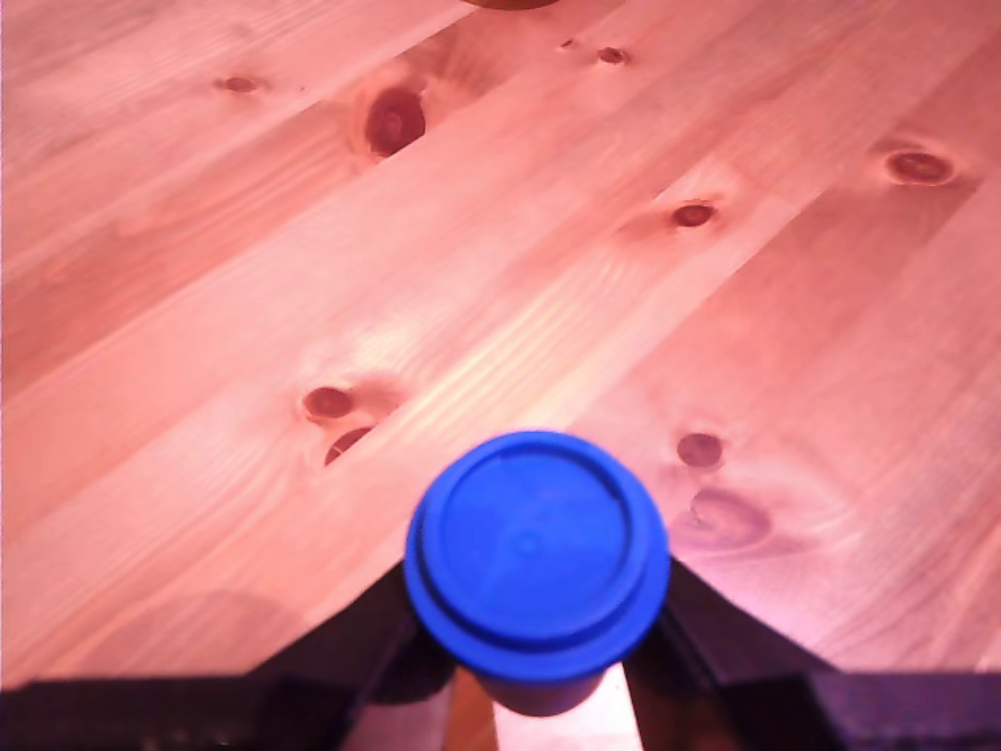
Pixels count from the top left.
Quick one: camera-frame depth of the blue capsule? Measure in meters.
0.083 metres.
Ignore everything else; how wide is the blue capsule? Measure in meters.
Approximately 0.032 metres.
